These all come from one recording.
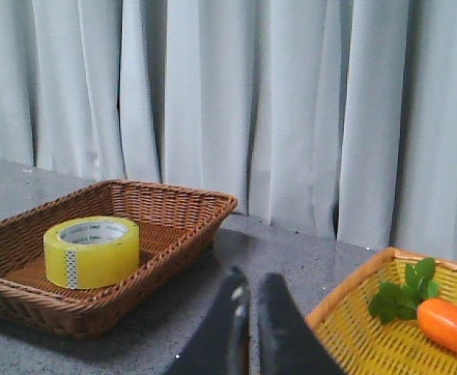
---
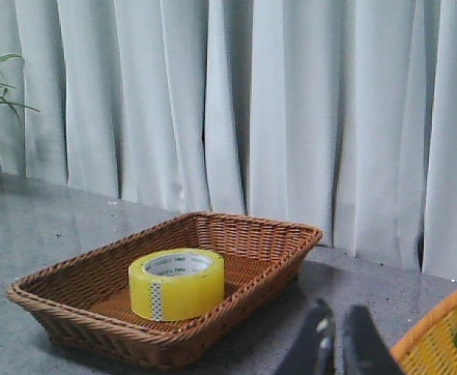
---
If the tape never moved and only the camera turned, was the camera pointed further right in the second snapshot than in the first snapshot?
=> no
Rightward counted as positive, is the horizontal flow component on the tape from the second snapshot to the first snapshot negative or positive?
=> negative
